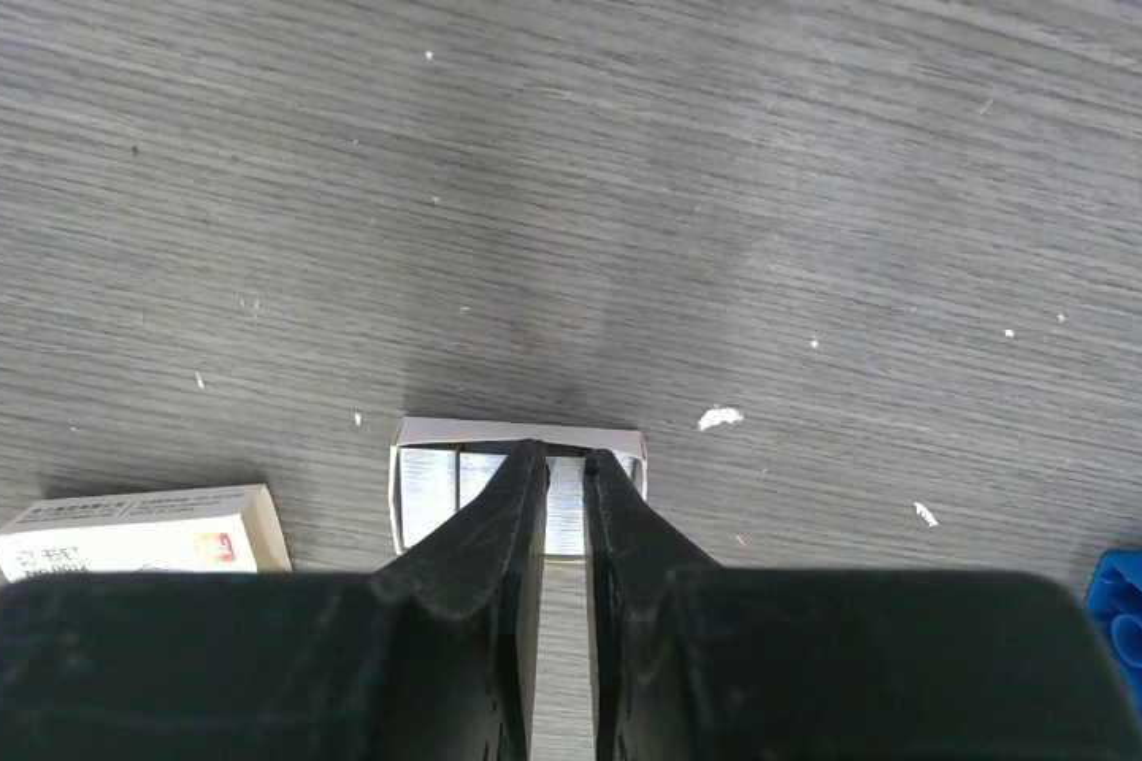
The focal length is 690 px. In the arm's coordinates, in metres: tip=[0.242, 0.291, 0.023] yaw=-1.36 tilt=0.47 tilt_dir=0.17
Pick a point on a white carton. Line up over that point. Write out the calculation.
White carton: pixel (197, 530)
Spot straight below the gripper: (563, 433)
Error right in the picture ≈ -0.080 m
Error up in the picture ≈ -0.016 m
Picture right, in the arm's axes = (cos(yaw), sin(yaw)) = (cos(-1.36), sin(-1.36)) = (0.209, -0.978)
Picture up, in the arm's axes = (-sin(yaw), cos(yaw)) = (0.978, 0.209)
Move = error right * picture right + error up * picture up = -0.080 * (0.209, -0.978) + (-0.016) * (0.978, 0.209) = (-0.032, 0.075) m
New position = tip + move = (0.242, 0.291) + (-0.032, 0.075) = (0.210, 0.366) m
Distance to move = sqrt((-0.032)^2 + 0.075^2) = 0.082 m
Lined up before the move (within 0.02 m)? 0.082 >= 0.02, so no
